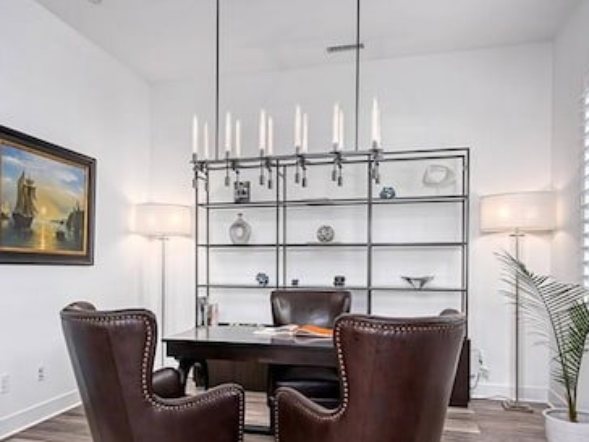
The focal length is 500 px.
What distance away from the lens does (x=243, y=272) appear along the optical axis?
198 inches

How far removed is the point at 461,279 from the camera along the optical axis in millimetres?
4598

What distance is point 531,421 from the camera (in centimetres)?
374

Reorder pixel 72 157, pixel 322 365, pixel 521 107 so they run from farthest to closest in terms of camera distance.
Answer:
pixel 521 107 > pixel 72 157 > pixel 322 365

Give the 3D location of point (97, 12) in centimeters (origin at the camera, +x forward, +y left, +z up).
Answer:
(386, 150, 157)

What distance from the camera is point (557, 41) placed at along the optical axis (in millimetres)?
4502

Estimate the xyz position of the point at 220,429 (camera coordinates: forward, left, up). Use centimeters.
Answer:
(238, 36, -103)

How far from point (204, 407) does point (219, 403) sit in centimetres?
8

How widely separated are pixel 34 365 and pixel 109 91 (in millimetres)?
2521

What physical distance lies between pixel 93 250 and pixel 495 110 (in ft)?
12.3

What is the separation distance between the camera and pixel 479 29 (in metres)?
4.36

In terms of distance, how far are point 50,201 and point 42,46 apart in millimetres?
1151

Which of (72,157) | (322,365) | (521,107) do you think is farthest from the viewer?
(521,107)

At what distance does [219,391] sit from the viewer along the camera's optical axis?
2426 mm

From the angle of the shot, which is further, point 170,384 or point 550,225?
point 550,225

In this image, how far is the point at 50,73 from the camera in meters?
3.82

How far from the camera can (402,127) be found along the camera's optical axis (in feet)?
15.9

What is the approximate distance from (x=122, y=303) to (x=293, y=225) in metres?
1.83

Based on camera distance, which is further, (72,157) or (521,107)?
(521,107)

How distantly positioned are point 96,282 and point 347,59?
3059 mm

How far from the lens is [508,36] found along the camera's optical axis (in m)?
4.51

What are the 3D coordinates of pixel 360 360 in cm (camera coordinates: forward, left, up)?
(197, -26, -56)

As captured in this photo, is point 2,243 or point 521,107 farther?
point 521,107
